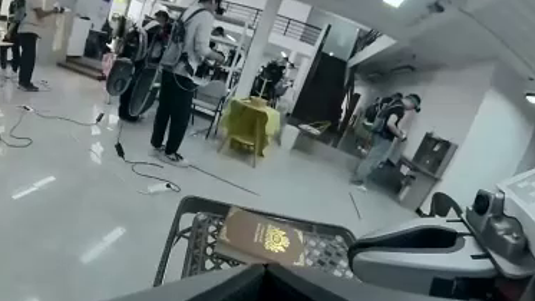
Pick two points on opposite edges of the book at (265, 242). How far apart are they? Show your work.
Physical span ≈ 21.3 cm
Edges: (221, 229), (304, 255)
Span in the image = √((304 − 221)² + (255 − 229)²) = 87 px
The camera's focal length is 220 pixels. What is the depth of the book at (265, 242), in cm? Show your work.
Distance = focal length × physical span ÷ span in the image = 220 × 21.3 ÷ 87 = 53.9 cm
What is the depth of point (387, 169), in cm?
332.3
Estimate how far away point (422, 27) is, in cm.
252.9
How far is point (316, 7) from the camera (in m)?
3.28
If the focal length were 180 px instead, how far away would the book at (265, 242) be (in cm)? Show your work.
Distance = focal length × physical span ÷ span in the image = 180 × 21.3 ÷ 87 = 44.1 cm
